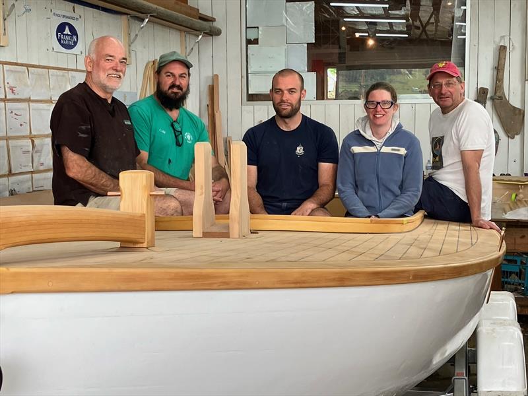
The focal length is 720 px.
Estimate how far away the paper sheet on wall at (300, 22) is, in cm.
618.8
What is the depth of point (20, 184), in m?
3.943
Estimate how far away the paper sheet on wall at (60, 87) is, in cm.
427.0
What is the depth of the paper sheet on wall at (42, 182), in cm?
414.1
